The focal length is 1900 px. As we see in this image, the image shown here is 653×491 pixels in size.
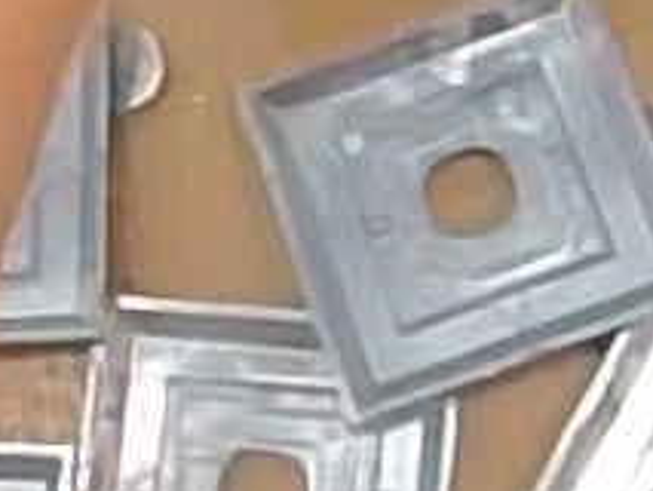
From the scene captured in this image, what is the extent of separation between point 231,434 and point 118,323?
3.9cm

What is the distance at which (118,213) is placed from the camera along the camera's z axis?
1.561 feet

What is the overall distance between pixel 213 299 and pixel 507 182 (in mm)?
78

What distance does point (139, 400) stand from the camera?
1.524ft

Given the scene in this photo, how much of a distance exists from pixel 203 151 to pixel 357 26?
4.9 cm

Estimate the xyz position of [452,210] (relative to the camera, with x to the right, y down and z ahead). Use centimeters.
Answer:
(3.0, -0.8, 45.6)

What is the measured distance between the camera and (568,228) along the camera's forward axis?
0.449 meters

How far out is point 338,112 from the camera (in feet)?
1.538

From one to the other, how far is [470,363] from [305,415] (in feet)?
0.140

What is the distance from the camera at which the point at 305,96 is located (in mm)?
471

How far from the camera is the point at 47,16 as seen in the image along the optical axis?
31.2 centimetres

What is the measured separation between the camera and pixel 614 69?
45.5 centimetres

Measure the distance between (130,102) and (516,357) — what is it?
4.64 inches

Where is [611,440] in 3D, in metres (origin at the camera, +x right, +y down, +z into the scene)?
(0.067, 0.046, 0.443)

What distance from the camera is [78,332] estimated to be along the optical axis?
0.465 m

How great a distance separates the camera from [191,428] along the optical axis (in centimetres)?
46.1

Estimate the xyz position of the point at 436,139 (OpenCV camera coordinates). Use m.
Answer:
(0.027, -0.026, 0.461)

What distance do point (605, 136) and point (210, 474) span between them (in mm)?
125
